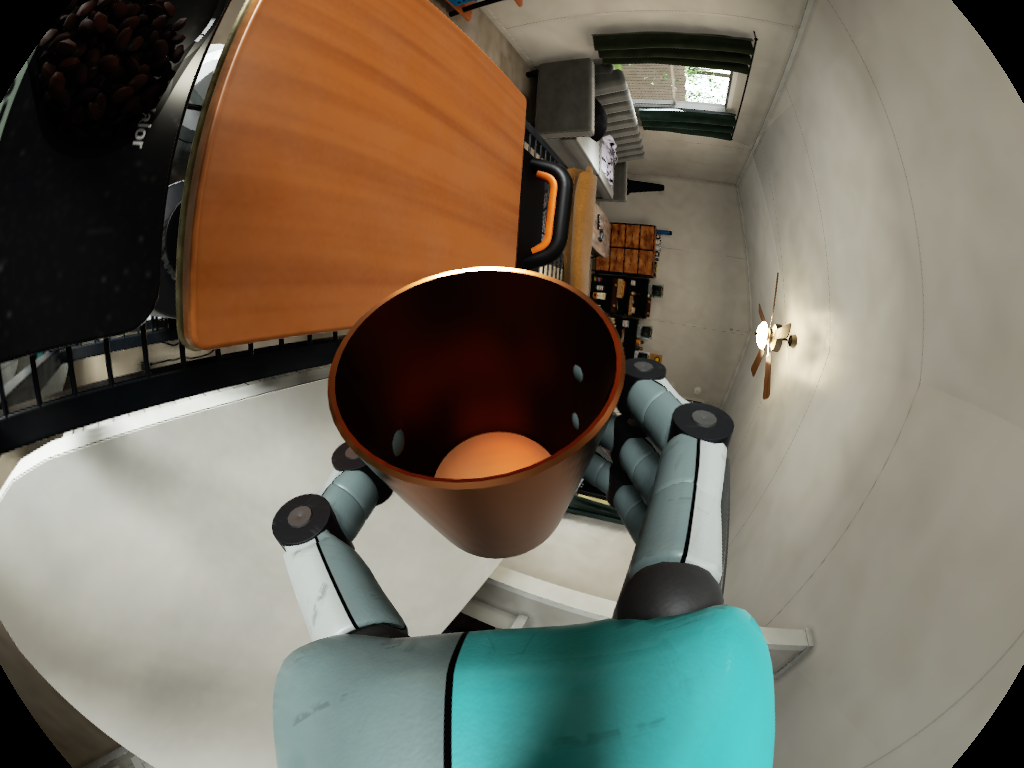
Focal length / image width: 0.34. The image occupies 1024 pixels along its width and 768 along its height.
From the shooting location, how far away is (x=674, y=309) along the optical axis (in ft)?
16.747

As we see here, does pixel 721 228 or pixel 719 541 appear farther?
pixel 721 228

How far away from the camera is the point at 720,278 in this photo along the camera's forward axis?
183.93 inches

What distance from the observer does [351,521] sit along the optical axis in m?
0.082

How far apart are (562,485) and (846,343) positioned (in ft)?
9.429

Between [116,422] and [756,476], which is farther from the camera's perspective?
[756,476]

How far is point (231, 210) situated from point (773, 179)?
175.12 inches

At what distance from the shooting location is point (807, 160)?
5.652 feet

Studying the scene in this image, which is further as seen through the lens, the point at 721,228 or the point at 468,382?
the point at 721,228

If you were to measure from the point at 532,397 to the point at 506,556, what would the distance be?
63mm

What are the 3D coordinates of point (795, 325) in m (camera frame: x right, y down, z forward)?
(2.880, -0.594, 2.729)

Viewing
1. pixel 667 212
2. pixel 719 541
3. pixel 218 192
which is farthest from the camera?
pixel 667 212

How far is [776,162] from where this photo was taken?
2395mm

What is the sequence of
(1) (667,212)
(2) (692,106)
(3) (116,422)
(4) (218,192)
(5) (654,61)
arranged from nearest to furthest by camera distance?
(4) (218,192), (3) (116,422), (5) (654,61), (2) (692,106), (1) (667,212)

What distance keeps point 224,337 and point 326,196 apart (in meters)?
0.092

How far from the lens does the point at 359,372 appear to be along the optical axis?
0.092 meters

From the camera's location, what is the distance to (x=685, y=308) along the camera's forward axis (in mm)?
5023

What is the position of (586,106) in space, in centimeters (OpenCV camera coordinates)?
(59.4, -221.3, 215.3)

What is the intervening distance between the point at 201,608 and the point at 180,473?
161mm

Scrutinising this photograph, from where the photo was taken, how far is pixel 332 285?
6.84 inches

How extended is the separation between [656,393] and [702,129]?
431.2cm

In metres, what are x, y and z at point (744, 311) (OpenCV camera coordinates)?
(3.643, -1.136, 4.604)

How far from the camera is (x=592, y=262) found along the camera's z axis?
5.263 meters
